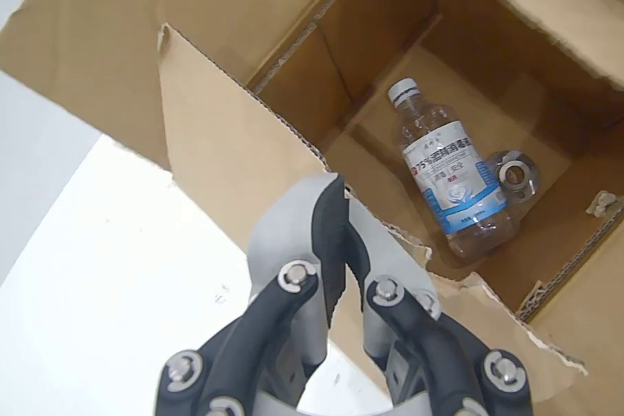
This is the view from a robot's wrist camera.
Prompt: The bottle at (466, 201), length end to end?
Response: 18.1 cm

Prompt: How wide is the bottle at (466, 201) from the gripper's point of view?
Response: 5.9 cm

